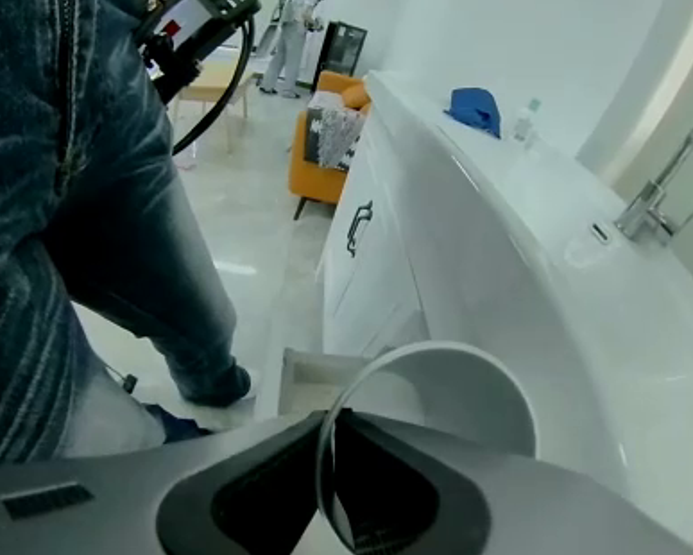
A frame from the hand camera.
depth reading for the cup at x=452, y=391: 12.1 centimeters
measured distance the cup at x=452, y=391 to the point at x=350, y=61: 381.3 centimeters
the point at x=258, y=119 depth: 213.1 centimeters
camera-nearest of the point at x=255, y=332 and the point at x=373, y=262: The point at x=373, y=262
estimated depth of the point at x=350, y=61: 278.7 centimeters
